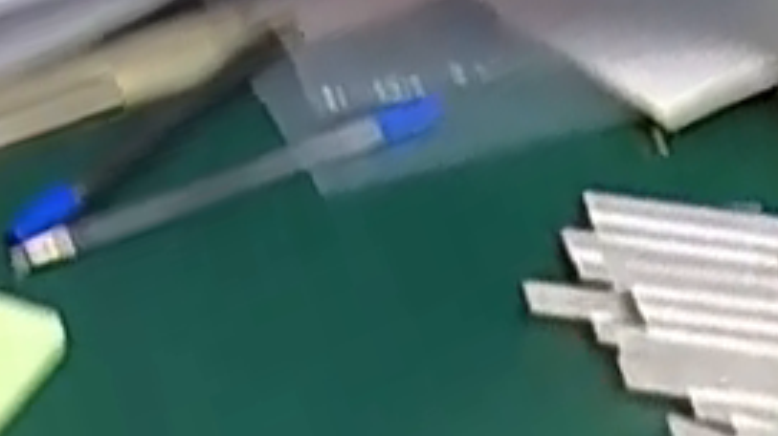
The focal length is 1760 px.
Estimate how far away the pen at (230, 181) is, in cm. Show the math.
Edge pixels: (10, 258), (442, 110)
Real span across the line of sight ≈ 12.7 cm
Span in the image = sqrt((442 - 10)^2 + (258 - 110)^2) = 457 px
Depth = focal length * real span / span in the image = 1760 * 12.7 / 457 = 48.9 cm
